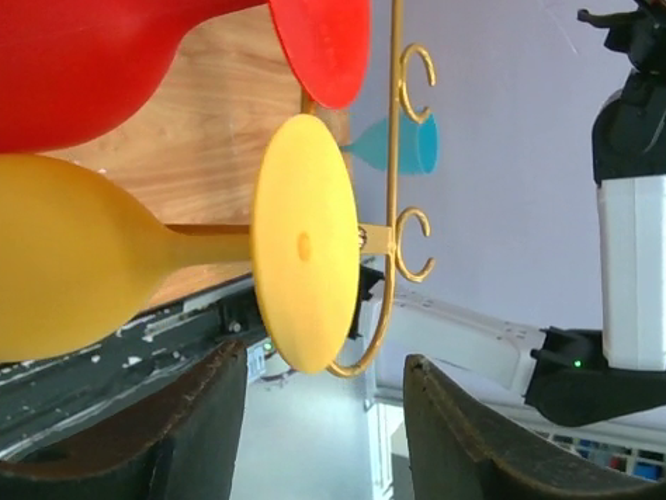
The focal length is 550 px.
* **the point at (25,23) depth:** 18.2 cm
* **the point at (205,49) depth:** 60.8 cm
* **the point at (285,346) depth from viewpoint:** 14.4 cm
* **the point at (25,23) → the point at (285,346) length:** 13.9 cm
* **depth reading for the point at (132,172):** 52.6 cm
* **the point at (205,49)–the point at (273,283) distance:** 53.5 cm
